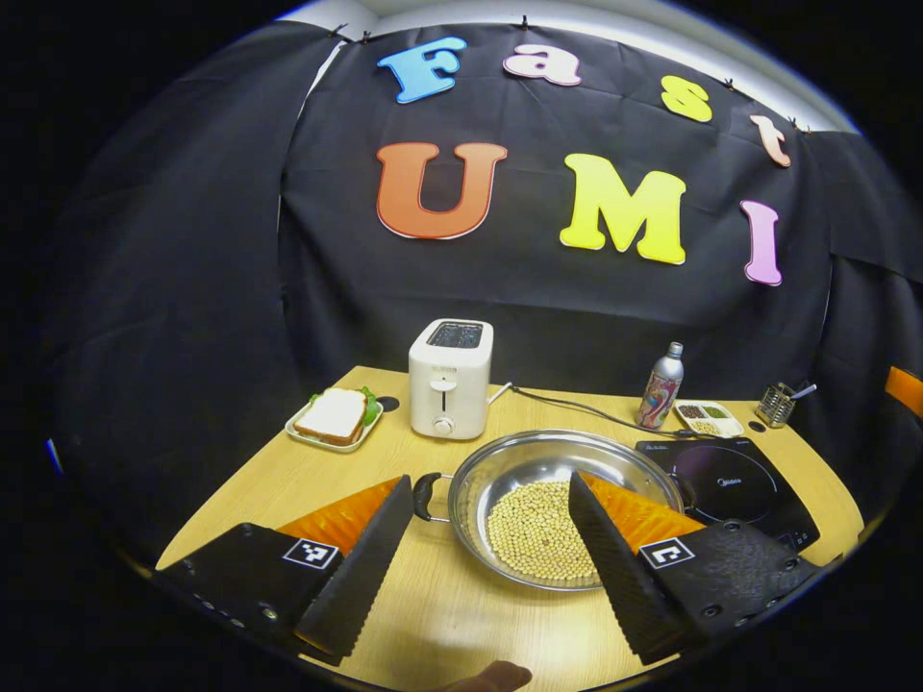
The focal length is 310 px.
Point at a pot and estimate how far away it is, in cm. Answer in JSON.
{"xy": [558, 504], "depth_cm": 33.6}
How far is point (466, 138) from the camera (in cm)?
56.2
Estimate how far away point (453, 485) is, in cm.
30.7
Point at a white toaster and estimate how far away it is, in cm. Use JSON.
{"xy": [450, 377], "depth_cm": 41.7}
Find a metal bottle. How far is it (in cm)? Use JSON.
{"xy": [661, 386], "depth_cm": 49.0}
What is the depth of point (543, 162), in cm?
58.9
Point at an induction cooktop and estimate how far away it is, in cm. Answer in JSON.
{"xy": [731, 484], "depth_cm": 30.0}
